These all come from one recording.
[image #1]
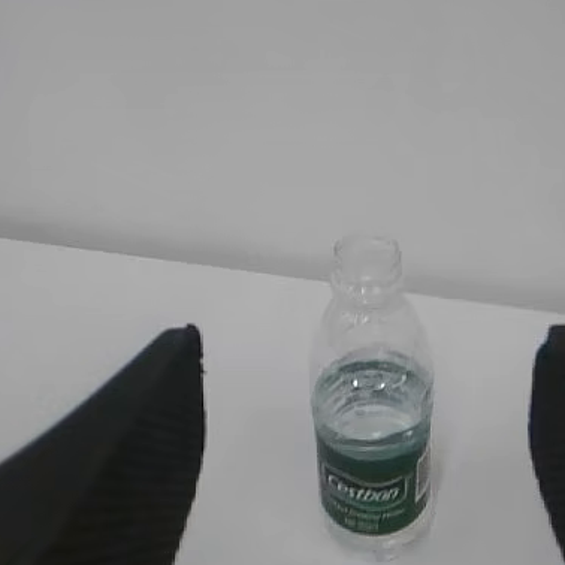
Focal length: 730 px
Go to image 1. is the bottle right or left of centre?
Right
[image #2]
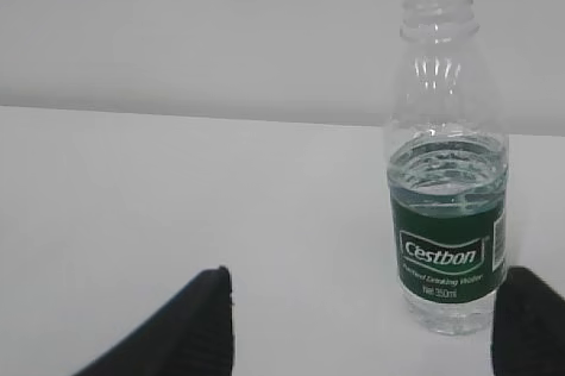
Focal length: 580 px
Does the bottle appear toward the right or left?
Right
